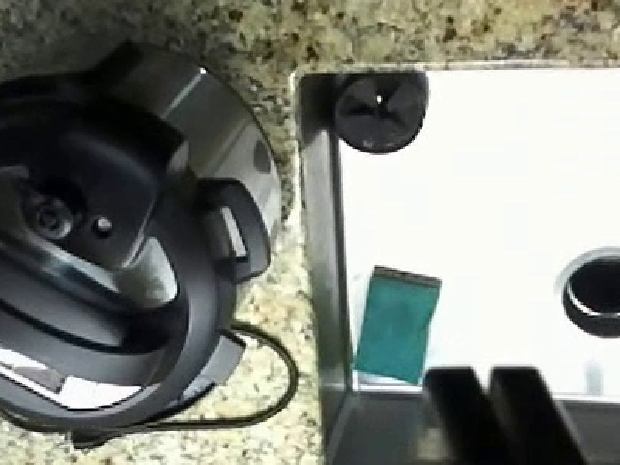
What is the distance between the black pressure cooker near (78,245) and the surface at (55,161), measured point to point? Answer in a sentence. The straight-line distance between the black pressure cooker near (78,245) and the surface at (55,161) is 0.054m.
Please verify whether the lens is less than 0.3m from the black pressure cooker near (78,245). no
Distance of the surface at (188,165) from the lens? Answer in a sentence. From the lens, the surface at (188,165) is about 0.788m away.
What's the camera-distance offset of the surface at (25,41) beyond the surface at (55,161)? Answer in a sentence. The additional distance from the camera to the surface at (25,41), beyond the surface at (55,161), is 0.231m.
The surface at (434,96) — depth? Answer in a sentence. The distance from the camera to the surface at (434,96) comes out to 1.037m.
